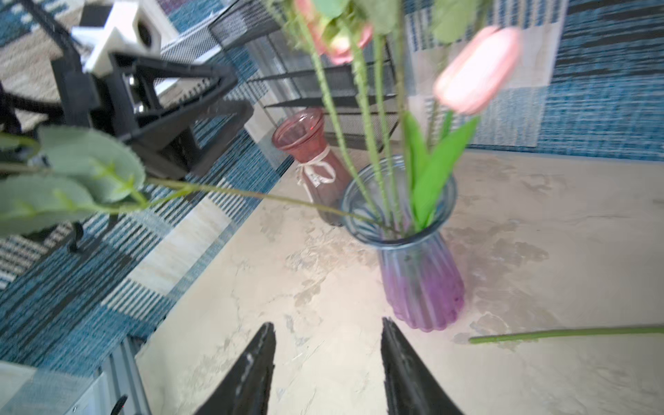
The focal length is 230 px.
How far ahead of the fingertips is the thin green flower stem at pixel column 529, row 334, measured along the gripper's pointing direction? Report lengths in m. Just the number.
0.119
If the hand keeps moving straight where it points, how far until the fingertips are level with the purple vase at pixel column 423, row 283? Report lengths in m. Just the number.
0.124
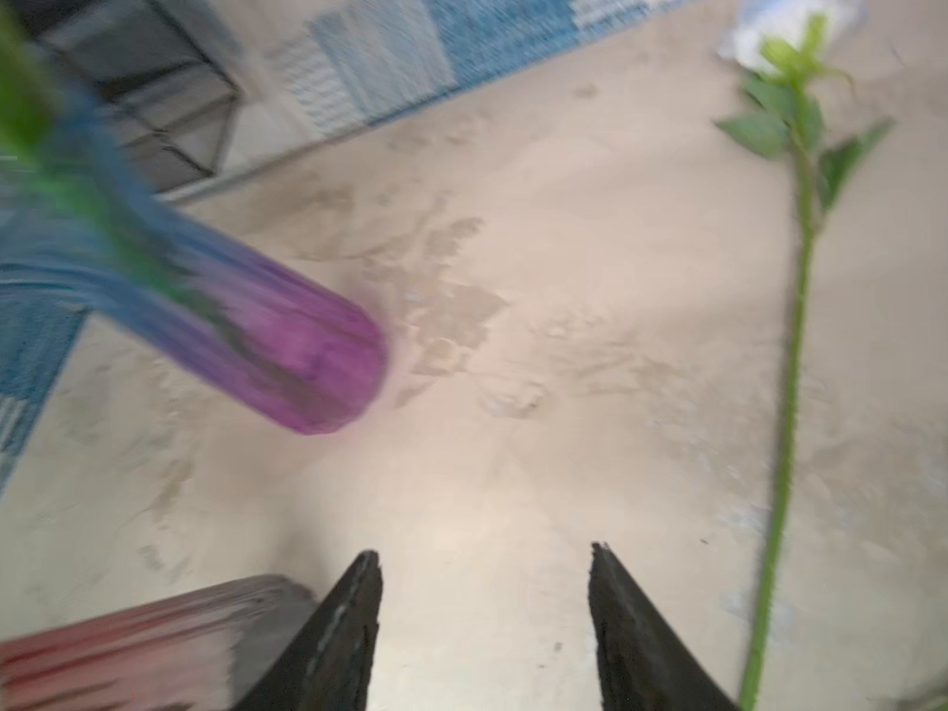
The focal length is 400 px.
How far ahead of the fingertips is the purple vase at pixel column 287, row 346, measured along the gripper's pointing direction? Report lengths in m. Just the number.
0.172
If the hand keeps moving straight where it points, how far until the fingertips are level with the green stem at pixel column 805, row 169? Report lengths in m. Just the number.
0.223
